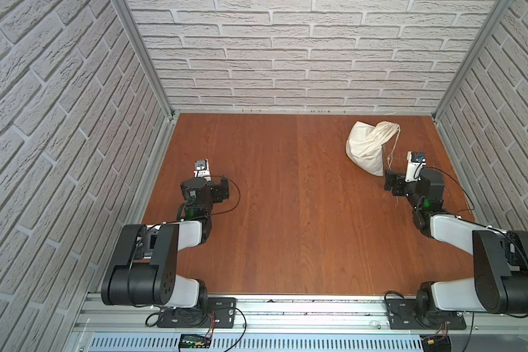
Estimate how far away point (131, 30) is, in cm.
94.6
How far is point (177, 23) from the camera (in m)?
0.956
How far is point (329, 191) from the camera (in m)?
0.999
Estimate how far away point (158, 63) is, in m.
1.085
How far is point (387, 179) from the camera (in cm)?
85.9
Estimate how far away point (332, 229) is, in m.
0.912
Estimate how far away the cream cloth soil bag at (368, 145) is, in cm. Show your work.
Actual span ~ 16.3 cm
Edge pixels: (360, 167), (376, 123)
Span in pixels = sqrt((376 - 360)**2 + (167 - 123)**2) = 47 px
Focal length ~ 280 px
Distance from the camera = focal length * actual span / span in pixels = 280 * 16.3 / 47 = 97.1 cm
